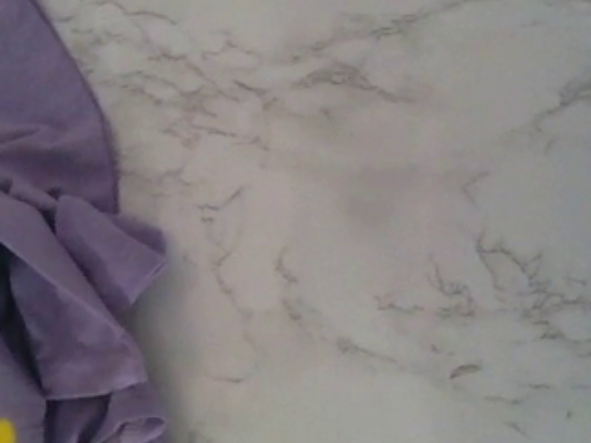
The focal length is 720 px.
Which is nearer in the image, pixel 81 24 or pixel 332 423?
pixel 332 423

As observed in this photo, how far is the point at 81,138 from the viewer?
426 millimetres

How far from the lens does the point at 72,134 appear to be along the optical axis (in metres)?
0.428

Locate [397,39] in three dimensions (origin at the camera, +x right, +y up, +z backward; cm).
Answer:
(5.2, 9.3, -36.9)

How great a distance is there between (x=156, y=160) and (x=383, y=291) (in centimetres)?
15.1

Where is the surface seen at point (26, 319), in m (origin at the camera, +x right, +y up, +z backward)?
(-0.149, -0.054, -0.397)

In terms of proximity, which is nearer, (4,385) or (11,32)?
(4,385)

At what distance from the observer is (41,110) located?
438 mm

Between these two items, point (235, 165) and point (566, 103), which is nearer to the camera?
point (566, 103)

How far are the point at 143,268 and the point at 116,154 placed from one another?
0.083m

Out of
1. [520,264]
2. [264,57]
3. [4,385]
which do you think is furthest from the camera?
[264,57]

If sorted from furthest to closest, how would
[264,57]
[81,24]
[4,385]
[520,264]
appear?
[81,24] → [264,57] → [4,385] → [520,264]

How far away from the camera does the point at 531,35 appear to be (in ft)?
1.135

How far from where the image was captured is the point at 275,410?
364mm

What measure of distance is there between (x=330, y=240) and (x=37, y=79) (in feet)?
0.704

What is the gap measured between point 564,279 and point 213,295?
0.578 feet

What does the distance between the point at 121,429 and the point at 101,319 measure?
57 millimetres

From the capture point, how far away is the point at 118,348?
364 mm

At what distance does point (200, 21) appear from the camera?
1.350 ft

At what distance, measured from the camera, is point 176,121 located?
40.8 cm

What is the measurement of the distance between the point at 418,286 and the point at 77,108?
22.8cm

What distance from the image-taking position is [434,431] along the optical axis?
1.102ft

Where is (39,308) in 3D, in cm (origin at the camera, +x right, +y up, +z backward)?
(-14.2, -4.8, -39.6)
